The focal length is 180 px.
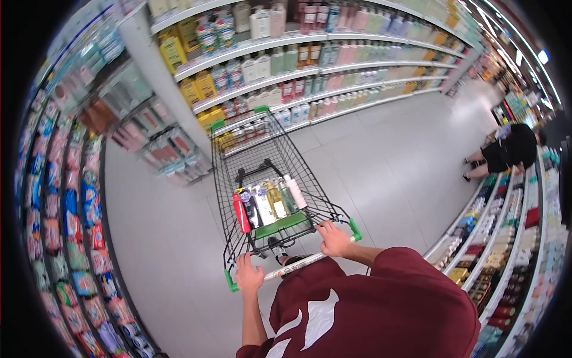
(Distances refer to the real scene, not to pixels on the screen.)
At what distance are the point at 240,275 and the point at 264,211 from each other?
1.524 ft

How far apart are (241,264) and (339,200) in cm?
140.7

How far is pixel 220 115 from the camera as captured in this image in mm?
1155

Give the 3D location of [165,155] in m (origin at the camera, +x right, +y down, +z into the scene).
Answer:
(-0.874, -0.189, 0.998)

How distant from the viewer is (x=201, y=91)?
0.87m

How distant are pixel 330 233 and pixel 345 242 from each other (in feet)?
0.21

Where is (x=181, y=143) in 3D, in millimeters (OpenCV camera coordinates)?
(-726, -250, 986)

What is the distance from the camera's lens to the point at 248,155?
1.20 meters

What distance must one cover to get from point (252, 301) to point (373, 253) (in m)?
0.39

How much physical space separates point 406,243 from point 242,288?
191.3cm

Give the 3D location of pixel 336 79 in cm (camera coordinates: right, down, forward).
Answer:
(35.4, -88.1, 134.3)

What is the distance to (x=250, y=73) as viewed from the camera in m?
0.92

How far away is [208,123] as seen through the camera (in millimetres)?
1124

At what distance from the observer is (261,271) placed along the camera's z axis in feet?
1.85

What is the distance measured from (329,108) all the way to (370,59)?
2.072 feet

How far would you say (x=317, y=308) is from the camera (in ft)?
0.92

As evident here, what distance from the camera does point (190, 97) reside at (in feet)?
2.80

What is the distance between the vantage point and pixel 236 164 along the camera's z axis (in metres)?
1.18
